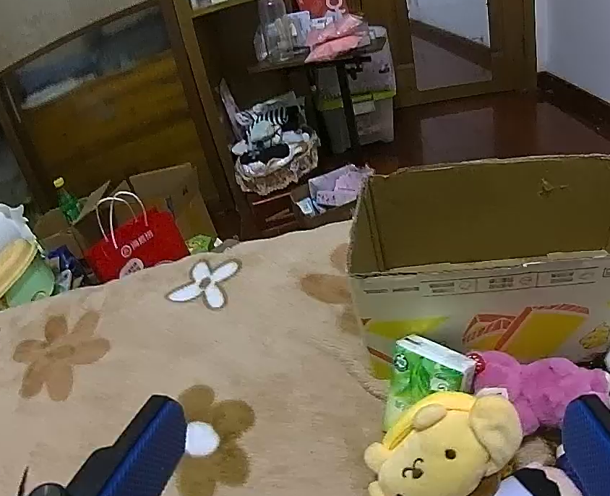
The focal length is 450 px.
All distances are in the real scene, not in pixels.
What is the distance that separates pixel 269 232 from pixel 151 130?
0.55 meters

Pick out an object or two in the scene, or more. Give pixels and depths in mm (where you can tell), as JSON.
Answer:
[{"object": "green tissue pack", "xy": [425, 378], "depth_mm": 267}, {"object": "open cardboard box", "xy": [515, 262]}, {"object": "yellow dog plush", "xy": [443, 461], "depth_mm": 221}, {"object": "pink plush", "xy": [533, 378], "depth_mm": 254}, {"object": "brown flowered blanket", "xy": [251, 349], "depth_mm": 414}, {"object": "small cluttered table", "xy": [290, 61], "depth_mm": 1173}]

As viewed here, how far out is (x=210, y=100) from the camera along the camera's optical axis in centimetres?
132.1

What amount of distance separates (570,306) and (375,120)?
1463 millimetres

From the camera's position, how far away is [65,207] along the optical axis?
1170 millimetres

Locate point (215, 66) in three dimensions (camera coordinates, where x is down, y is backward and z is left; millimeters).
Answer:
(-588, -1355, 307)

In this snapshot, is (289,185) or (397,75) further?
(397,75)

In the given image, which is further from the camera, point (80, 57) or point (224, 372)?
point (80, 57)

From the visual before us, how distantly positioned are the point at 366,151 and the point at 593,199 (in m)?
1.41

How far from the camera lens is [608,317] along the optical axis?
0.855 feet

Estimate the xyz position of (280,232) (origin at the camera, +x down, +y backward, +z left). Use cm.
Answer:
(-4.7, -134.3, 7.5)

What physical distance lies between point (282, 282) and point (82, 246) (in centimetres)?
83.3

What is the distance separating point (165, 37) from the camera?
1260 millimetres

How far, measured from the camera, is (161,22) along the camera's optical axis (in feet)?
4.04

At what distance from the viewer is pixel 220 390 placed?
0.38m

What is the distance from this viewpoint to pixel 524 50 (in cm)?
186.5

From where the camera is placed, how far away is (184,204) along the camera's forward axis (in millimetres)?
1246

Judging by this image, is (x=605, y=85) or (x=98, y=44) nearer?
(x=98, y=44)
